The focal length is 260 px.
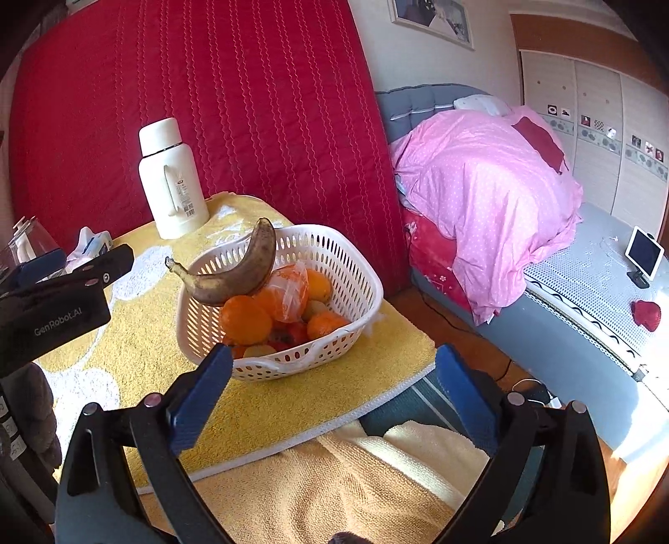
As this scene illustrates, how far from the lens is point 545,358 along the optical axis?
2.332 ft

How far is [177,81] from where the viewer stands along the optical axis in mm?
625

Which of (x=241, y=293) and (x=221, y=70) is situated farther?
(x=221, y=70)

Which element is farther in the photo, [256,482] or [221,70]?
[221,70]

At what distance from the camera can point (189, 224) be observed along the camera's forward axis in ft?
1.518

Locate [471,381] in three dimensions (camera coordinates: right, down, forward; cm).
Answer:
(5.0, 3.8, 7.7)

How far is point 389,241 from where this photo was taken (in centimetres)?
119.9

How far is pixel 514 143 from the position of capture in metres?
0.863

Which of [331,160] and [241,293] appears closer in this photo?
[241,293]

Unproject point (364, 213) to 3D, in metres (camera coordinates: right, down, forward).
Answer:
(0.147, -0.268, 1.104)

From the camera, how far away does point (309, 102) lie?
0.874 m

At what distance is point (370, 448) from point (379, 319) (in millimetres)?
148

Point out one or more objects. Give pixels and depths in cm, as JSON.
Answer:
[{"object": "basket", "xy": [355, 267], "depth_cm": 24.2}, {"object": "bagged orange", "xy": [289, 293], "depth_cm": 21.5}]

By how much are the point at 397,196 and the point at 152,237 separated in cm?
103.1

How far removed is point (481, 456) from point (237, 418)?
0.188 metres

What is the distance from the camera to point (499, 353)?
91.9 centimetres

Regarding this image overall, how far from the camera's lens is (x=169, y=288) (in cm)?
32.4

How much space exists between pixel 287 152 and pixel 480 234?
803 mm
